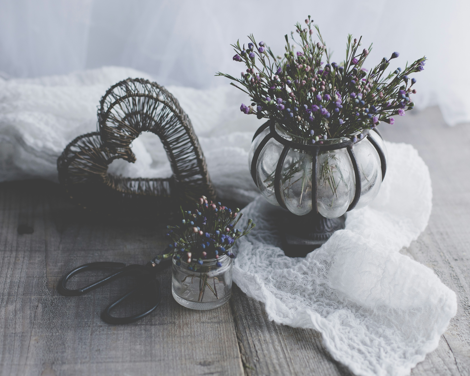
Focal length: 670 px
<question>how wide would u say the small glass jar is
a: 1 centimetre
b: 3 centimetres
c: 5 centimetres
d: 2 centimetres</question>
<answer>c</answer>
<question>For real, which is bigger: the glass jar rim at <313, 146> or the flower arrangement at <322, 87>?
a: the flower arrangement
b: the glass jar rim</question>
<answer>a</answer>
<question>depth from camera for the black scissors
a: 16 centimetres
b: 32 centimetres
c: 64 centimetres
d: 8 centimetres</question>
<answer>c</answer>
<question>Find the depth of the glass jar rim at <313, 146>.
a: 115 centimetres
b: 223 centimetres
c: 59 centimetres</question>
<answer>c</answer>
